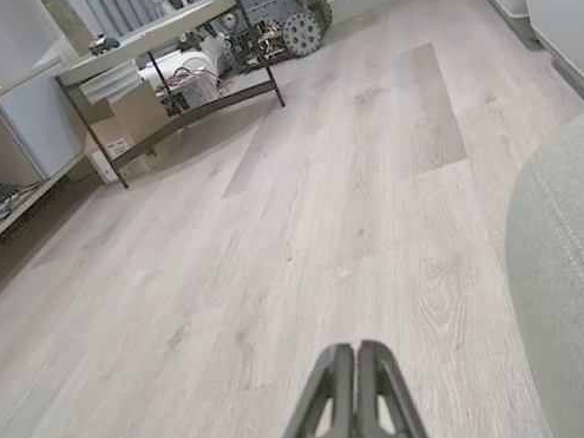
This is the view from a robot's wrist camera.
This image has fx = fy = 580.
1. Find the depth of the spot at x=492, y=242. No need to be exact. Don't use digits.
one hundred centimetres
2. From where the camera stands, is the spot at x=441, y=265 or the spot at x=41, y=250 closer?
the spot at x=441, y=265
3. In the actual world, the spot at x=441, y=265 is how far from the spot at x=525, y=278? No need to be exact. Don't use digits.
sixty-two centimetres
4. Tell me which of the spot at x=525, y=278 and the spot at x=321, y=162 sits nearer to the lens.
the spot at x=525, y=278
5. What's the z-distance of the spot at x=293, y=36 from the camera? No need to be exact. Don't use digits.
three hundred twenty-four centimetres
6. How far is the spot at x=321, y=162 away from the spot at x=293, y=36? No need to be exact. Don't use digits.
one hundred seventy-one centimetres
7. Depth of the spot at x=269, y=326 from the viewer? No need to be exact. Don't use digits.
one hundred ten centimetres
